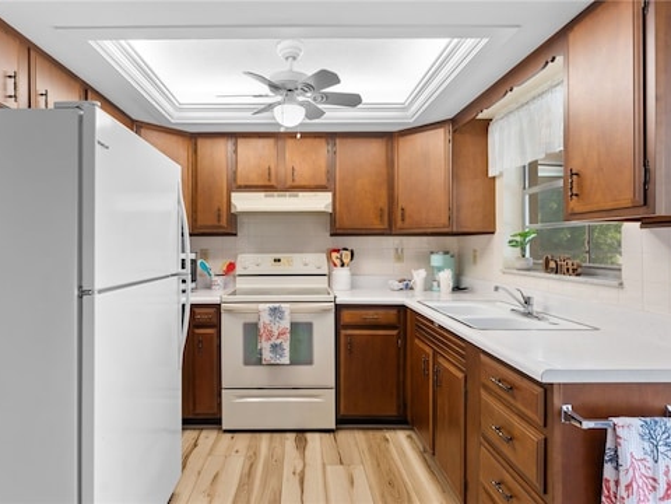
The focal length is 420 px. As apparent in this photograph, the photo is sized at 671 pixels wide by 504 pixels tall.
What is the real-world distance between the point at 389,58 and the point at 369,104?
1.68 feet

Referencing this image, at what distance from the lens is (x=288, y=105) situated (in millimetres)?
2264

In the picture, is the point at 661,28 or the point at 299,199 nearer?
the point at 661,28

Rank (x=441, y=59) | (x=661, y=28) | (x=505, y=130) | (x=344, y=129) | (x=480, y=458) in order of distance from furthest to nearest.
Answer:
1. (x=344, y=129)
2. (x=505, y=130)
3. (x=441, y=59)
4. (x=480, y=458)
5. (x=661, y=28)

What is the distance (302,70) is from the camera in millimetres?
2687

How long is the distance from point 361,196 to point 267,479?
2.06 m

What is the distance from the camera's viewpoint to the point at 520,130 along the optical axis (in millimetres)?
2599

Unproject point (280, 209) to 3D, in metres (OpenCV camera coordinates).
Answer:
(-0.43, -0.33, 3.23)

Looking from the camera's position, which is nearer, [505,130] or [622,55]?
[622,55]

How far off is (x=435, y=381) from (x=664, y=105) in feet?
5.28

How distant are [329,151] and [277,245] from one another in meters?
0.88

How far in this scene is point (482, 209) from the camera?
3.11 metres

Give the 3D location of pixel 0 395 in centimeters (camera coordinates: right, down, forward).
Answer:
(-96, 41, 114)

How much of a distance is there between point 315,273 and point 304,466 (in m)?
1.52

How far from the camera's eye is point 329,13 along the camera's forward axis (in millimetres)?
1695

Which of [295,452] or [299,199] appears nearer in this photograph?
[295,452]

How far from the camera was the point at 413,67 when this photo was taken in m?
2.72

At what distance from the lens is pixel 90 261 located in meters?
1.18

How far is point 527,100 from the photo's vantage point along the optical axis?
2556 mm

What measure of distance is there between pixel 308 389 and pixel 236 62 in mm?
2166

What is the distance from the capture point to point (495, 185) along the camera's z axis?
311 centimetres

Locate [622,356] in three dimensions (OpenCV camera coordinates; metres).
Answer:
(0.94, 0.34, 1.47)

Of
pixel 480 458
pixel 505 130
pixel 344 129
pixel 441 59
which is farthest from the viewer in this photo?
pixel 344 129
